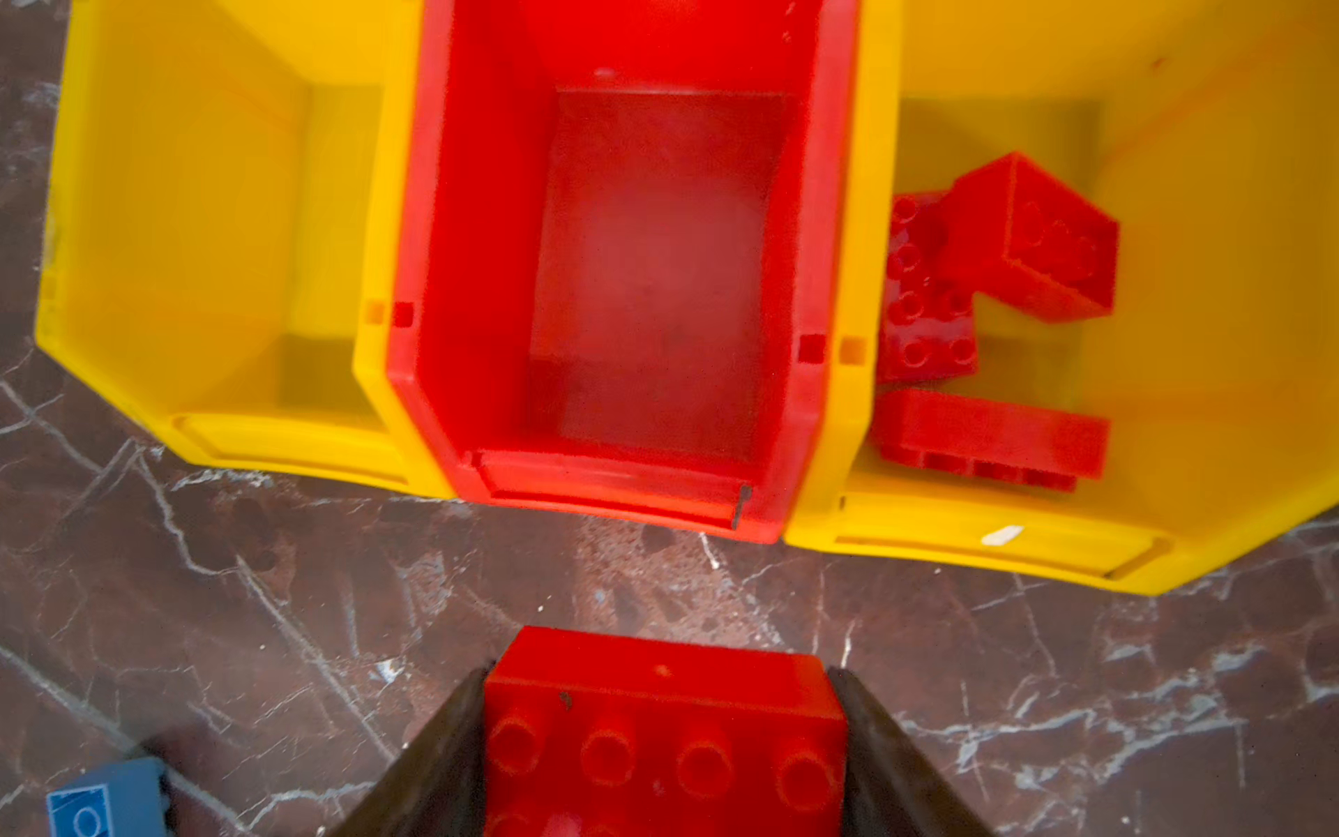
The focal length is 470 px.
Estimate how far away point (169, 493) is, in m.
0.234
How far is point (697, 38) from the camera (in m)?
0.174
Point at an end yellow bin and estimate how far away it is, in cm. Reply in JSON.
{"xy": [1174, 102], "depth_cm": 15.3}
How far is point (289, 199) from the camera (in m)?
0.219
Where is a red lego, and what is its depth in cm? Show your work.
Position in the image: (644, 739)
Edge pixels: (485, 732), (846, 732)
Span in pixels = 846 - 485 = 361 px
Physical span ≈ 5.4 cm
Depth = focal length × physical span / span in pixels = 470 × 5.4 / 361 = 7.0 cm
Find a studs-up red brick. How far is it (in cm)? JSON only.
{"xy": [1034, 245], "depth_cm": 14.6}
